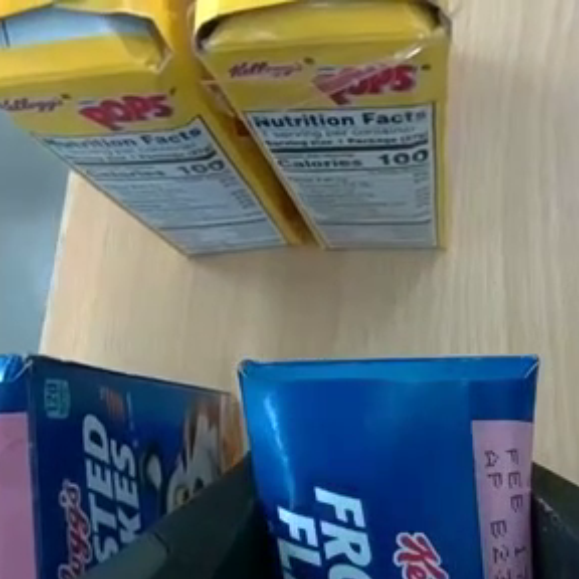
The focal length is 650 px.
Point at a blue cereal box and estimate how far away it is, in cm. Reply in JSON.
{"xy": [393, 439], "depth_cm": 7.9}
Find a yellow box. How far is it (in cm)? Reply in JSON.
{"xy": [330, 67], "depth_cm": 11.0}
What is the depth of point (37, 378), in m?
0.099
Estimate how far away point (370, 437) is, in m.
0.079
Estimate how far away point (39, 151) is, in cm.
135.1
